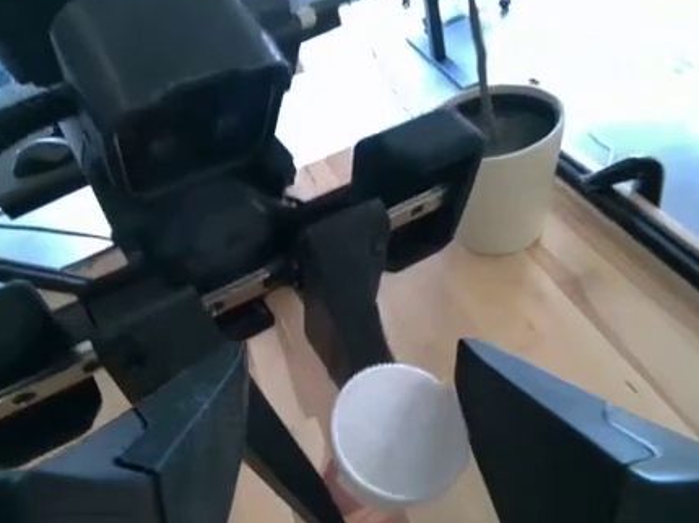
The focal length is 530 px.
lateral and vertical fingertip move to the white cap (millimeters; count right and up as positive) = 7, -12
